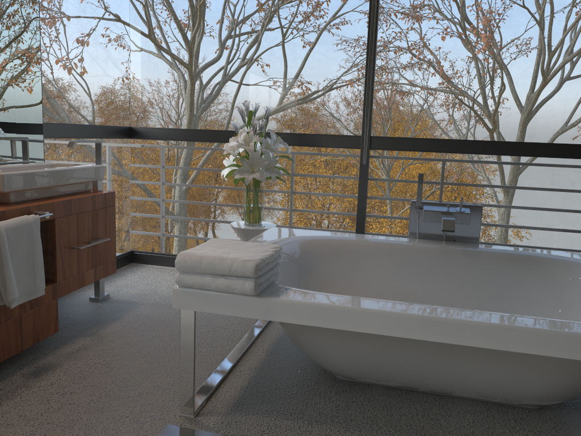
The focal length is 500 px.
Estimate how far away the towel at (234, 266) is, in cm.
190.7
